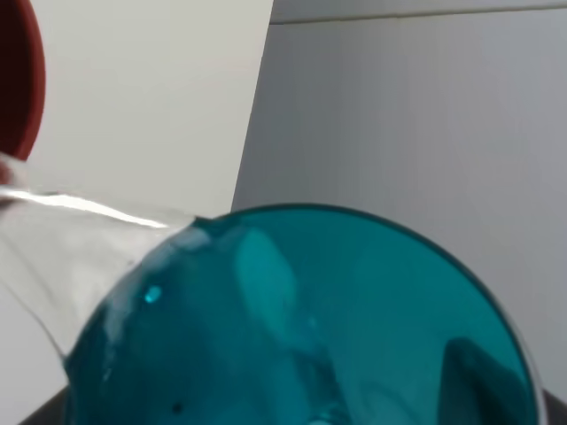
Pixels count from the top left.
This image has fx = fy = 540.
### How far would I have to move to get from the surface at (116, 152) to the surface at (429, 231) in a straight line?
~25.5 cm

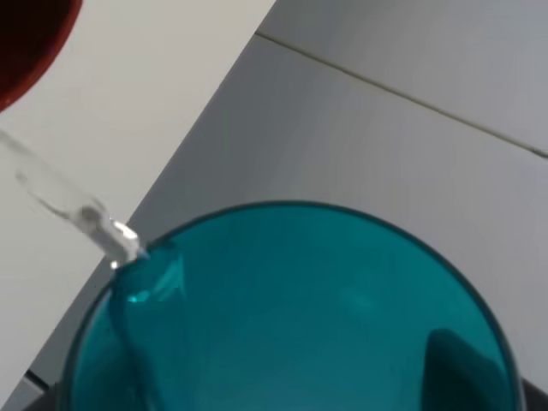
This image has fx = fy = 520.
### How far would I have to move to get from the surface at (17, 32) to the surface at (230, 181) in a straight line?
~34.7 cm

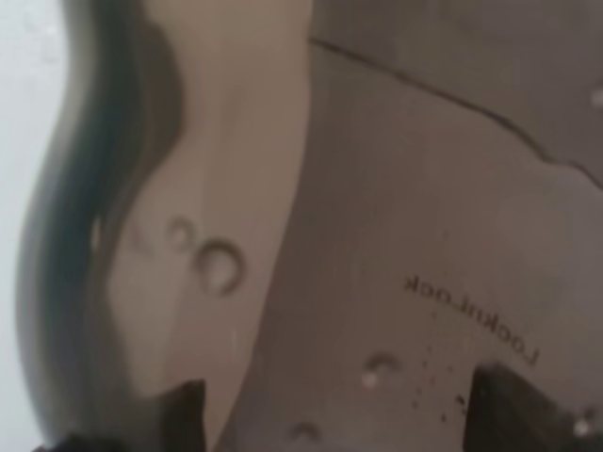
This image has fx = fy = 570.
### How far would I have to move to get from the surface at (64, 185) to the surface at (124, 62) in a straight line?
~5.9 cm

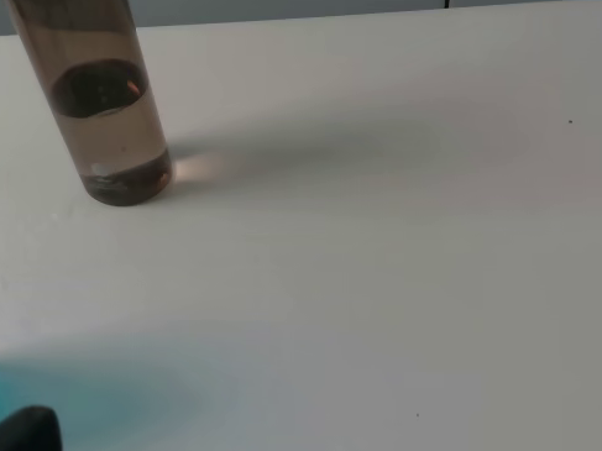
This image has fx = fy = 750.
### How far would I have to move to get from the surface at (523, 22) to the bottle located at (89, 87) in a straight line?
~38.5 cm

